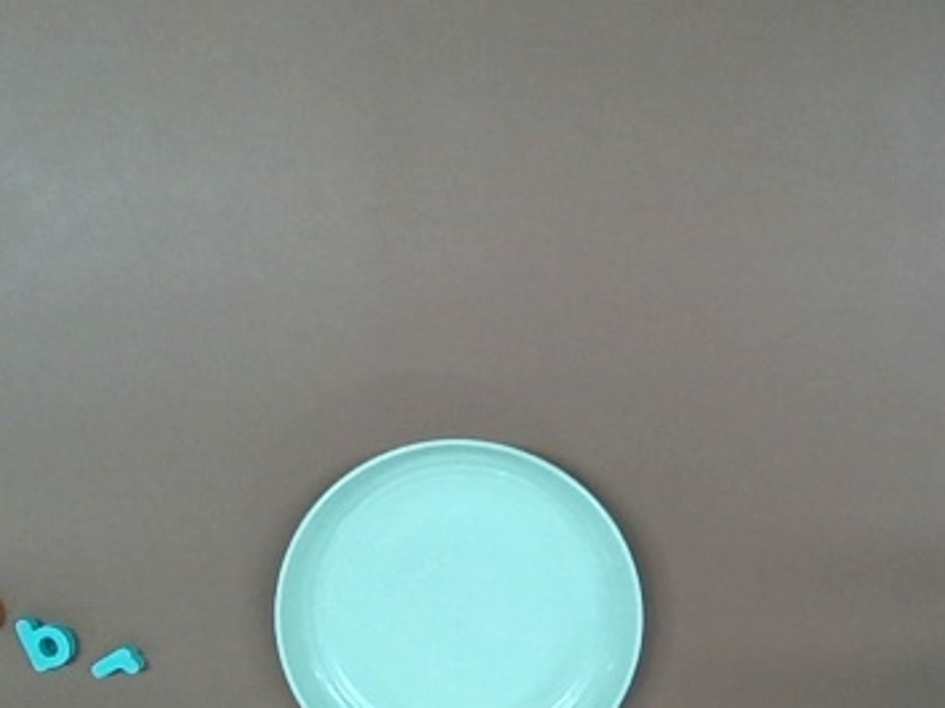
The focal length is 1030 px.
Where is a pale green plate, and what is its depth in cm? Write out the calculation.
Position in the image: (456, 586)
Endpoints: (275, 616), (642, 616)
Apparent size = 642 − 275 = 367 px
Real size ≈ 19.8 cm
Depth = focal length × real size ÷ apparent size = 1030 × 19.8 ÷ 367 = 55.6 cm
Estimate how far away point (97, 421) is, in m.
0.564
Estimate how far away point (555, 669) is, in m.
0.578
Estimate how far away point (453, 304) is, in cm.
55.6
